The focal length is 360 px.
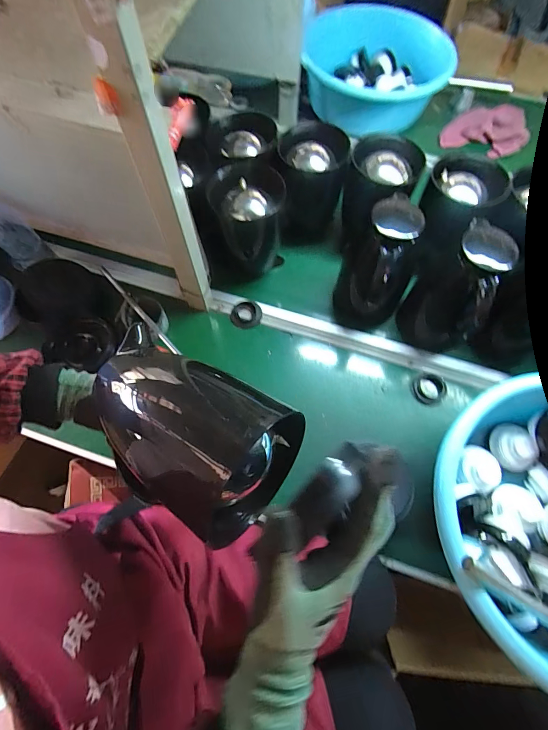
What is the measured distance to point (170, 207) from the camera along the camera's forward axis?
1.698 feet

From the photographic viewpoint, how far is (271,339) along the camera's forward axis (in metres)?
0.695

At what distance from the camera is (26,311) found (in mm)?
645

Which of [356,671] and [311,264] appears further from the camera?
[311,264]

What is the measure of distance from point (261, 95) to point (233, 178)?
0.527 metres

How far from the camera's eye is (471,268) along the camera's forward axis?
52.8 cm

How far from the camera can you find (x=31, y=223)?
0.688 m

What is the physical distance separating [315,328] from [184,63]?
0.746 meters

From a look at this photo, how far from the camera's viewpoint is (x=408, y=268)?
61.9 centimetres

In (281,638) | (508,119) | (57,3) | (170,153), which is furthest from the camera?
(508,119)

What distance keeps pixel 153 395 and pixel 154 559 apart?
0.773ft

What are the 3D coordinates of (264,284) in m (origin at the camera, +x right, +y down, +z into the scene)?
(-0.020, -0.169, 0.749)

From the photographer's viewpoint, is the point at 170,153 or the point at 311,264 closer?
the point at 170,153

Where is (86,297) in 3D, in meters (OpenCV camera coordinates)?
(-0.351, -0.126, 0.671)

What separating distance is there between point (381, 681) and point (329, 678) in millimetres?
64

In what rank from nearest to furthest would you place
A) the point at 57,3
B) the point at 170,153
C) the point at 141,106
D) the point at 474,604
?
the point at 141,106
the point at 474,604
the point at 170,153
the point at 57,3

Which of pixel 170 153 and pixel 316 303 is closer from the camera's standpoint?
pixel 170 153

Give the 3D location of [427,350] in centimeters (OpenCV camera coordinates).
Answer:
(29.3, -2.9, 68.5)

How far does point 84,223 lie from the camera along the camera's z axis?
637mm

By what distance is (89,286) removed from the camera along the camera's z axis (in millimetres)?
680

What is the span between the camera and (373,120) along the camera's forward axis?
0.891 meters

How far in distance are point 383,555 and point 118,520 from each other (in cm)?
38.8

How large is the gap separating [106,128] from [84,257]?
1.294ft
